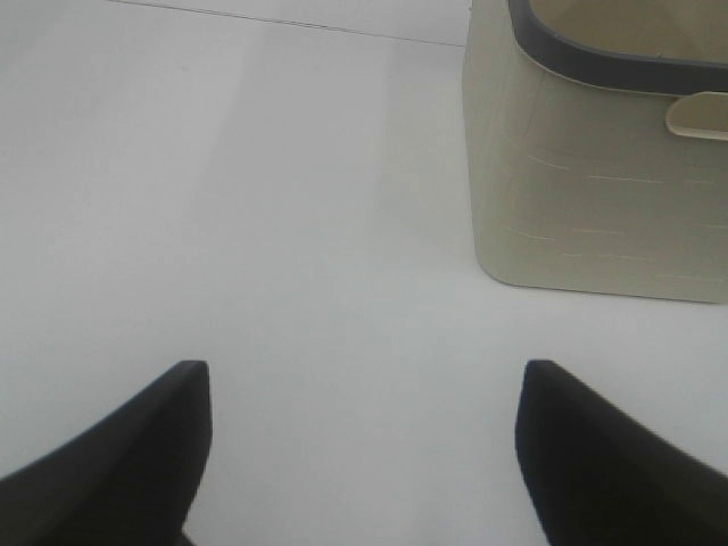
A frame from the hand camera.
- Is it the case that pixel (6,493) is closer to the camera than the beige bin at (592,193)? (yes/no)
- Yes.
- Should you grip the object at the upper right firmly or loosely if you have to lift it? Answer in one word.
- Firmly
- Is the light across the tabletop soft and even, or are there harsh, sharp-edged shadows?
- The light is soft and fairly even, without harsh shadows.
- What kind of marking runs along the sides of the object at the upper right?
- Thin horizontal lines run along its sides.
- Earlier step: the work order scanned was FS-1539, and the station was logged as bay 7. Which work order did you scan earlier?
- Work order FS-1539
